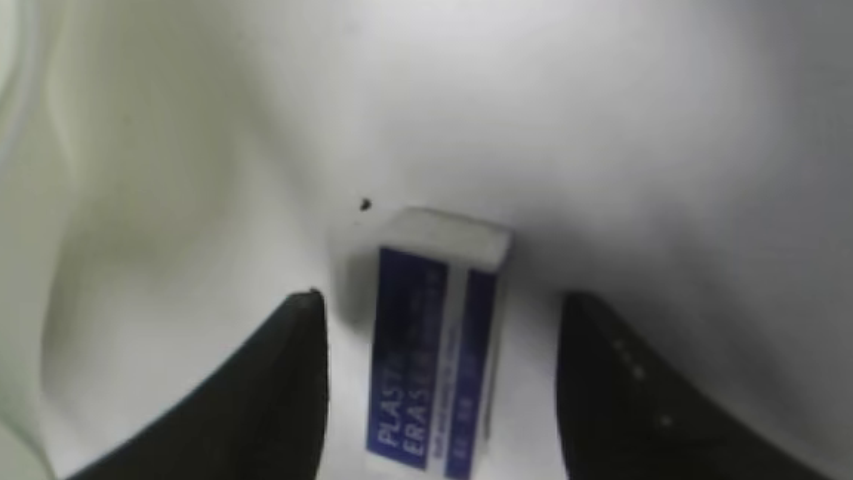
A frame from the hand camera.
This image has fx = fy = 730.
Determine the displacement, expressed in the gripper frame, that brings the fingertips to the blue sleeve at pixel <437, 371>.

left: 0.0 inches, down: 0.3 inches, forward: 0.1 inches

